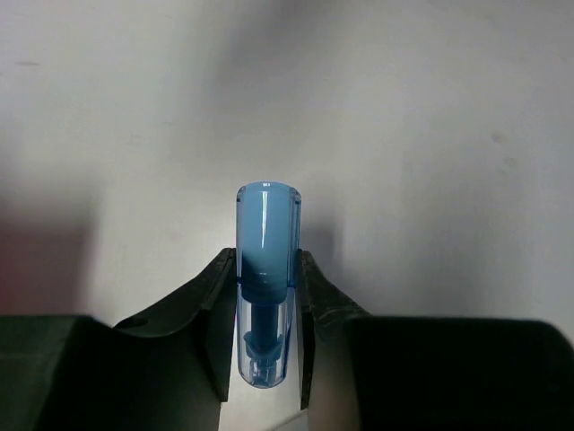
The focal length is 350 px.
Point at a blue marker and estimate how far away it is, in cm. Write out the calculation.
Position in the image: (267, 206)
Edge pixels: (263, 387), (269, 182)
Size in the image = sqrt((269 - 263)^2 + (387 - 182)^2) = 205 px
True size: about 8.1 cm
Depth = focal length * true size / size in the image = 350 * 8.1 / 205 = 13.8 cm
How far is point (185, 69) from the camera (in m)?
0.241
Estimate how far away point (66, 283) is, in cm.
23.1
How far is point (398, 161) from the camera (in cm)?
20.8
